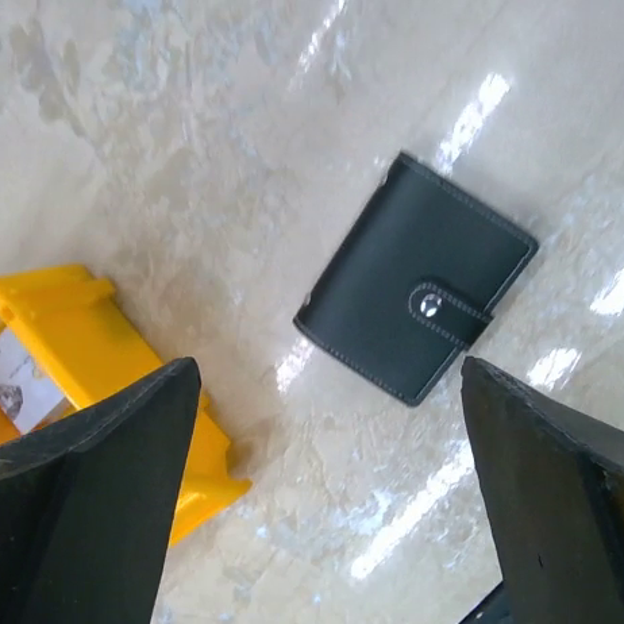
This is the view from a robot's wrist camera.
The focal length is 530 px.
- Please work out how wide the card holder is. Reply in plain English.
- About 7.9 centimetres.
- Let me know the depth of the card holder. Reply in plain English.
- Close to 25.4 centimetres.
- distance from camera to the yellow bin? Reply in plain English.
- Approximately 27.4 centimetres.
